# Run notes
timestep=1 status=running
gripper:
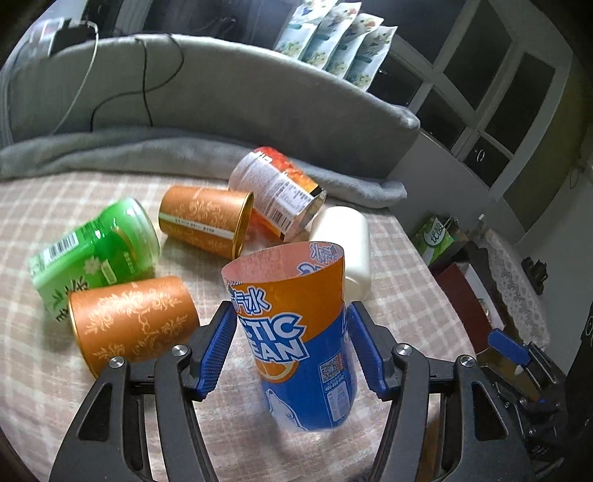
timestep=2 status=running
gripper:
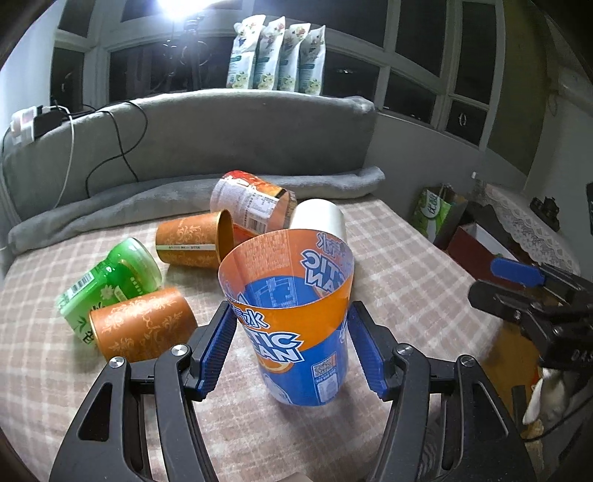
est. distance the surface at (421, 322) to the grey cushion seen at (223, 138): 410 millimeters
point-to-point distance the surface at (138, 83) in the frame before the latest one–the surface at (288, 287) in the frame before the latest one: 346 millimeters
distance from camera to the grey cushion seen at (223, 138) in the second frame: 351 millimeters
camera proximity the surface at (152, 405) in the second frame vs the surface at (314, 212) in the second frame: the surface at (152, 405) in the second frame
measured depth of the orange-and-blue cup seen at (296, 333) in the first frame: 94 millimeters
